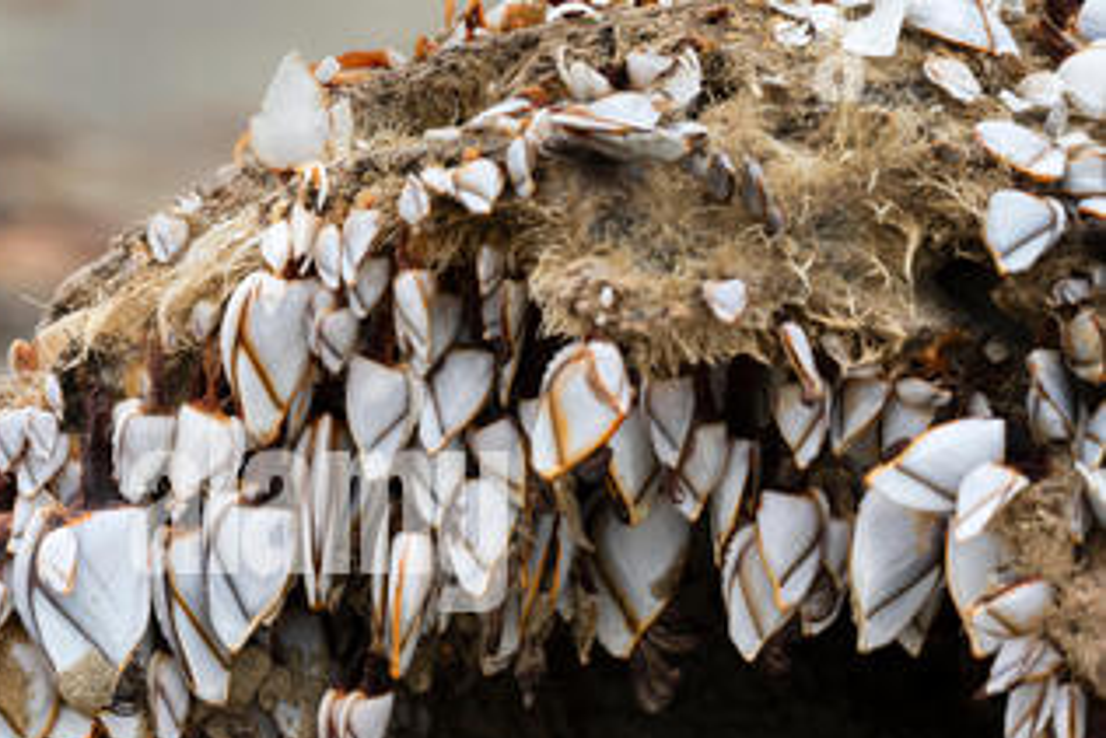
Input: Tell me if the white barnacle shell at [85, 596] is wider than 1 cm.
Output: yep
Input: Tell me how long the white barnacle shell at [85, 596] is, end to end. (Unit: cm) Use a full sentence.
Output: The longest measurement of the white barnacle shell at [85, 596] is around 3.2 cm.
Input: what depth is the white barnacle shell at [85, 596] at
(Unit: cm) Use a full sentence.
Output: Looking through the camera, the white barnacle shell at [85, 596] is about 47.4 cm away.
